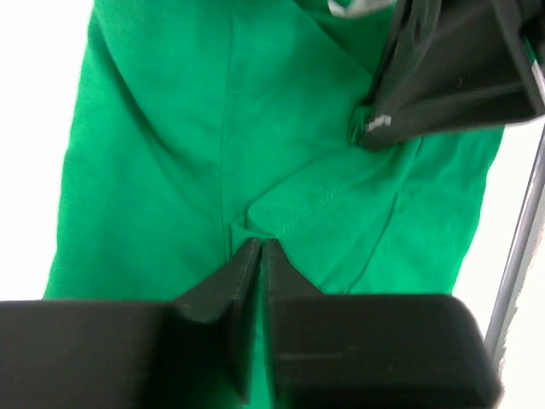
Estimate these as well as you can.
Input: distance from camera to point 306,121, in mm?
Output: Roughly 173 mm.
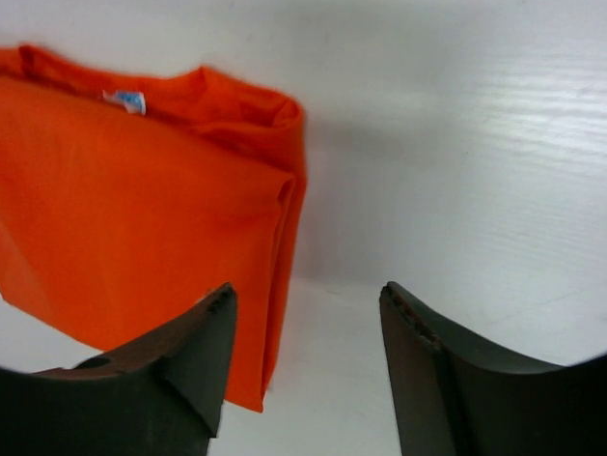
Input: distance from camera to point 534,314, in mm?
Output: Roughly 205 mm.
